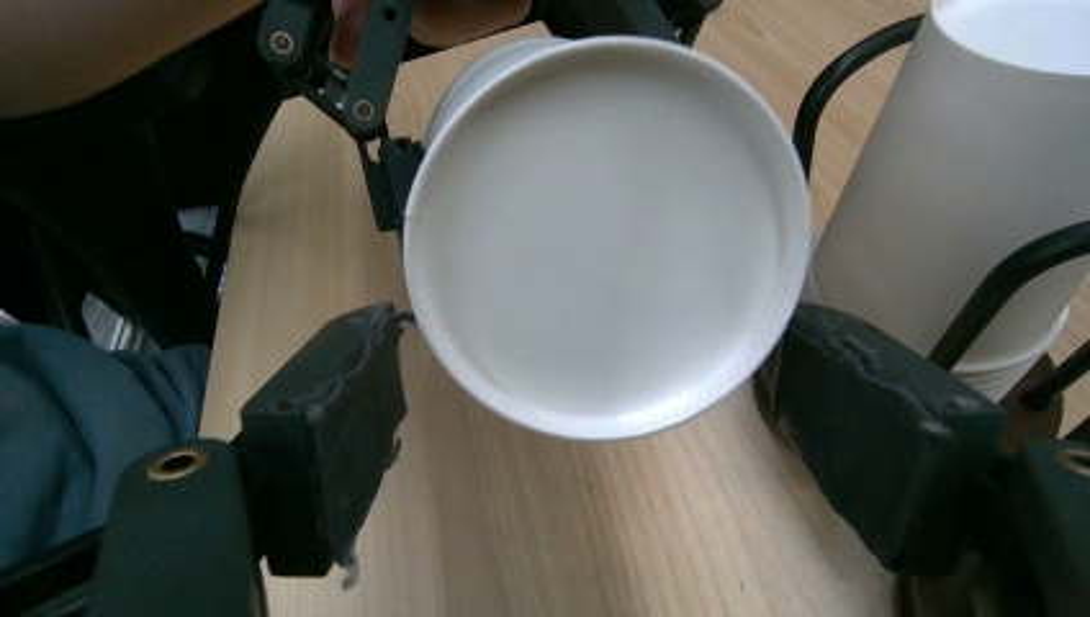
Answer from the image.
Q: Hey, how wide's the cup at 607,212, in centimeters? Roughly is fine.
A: roughly 6 centimeters
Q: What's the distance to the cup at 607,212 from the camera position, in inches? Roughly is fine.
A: The camera is 3 inches from the cup at 607,212.
